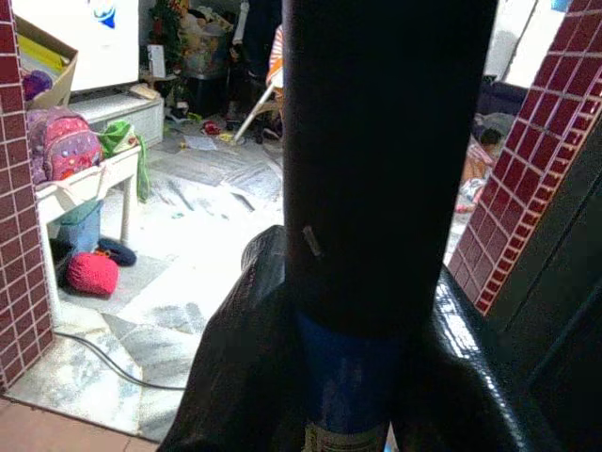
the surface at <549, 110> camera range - 558 mm
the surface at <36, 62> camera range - 1074 mm
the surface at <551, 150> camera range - 532 mm
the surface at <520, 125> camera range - 630 mm
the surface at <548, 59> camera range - 589 mm
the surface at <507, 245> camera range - 582 mm
